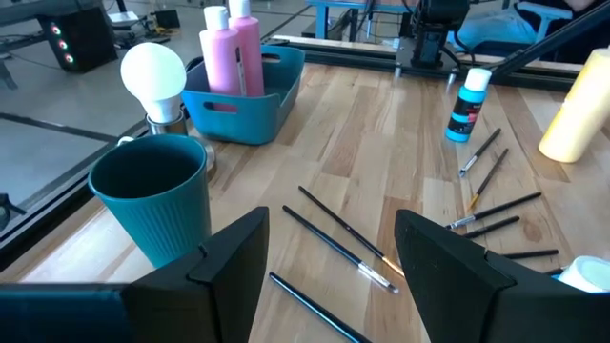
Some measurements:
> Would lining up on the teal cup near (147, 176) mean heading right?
Nope
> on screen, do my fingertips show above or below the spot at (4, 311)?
Above
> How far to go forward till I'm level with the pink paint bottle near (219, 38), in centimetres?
30.3
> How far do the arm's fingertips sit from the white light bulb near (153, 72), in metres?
0.261
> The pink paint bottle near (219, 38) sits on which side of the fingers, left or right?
left
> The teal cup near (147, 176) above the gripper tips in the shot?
Yep
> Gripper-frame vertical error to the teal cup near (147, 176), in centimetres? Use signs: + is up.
-3.7
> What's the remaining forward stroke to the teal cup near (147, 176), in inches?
6.0
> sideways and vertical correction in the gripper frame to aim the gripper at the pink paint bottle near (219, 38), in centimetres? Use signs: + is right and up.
-11.6, 8.2
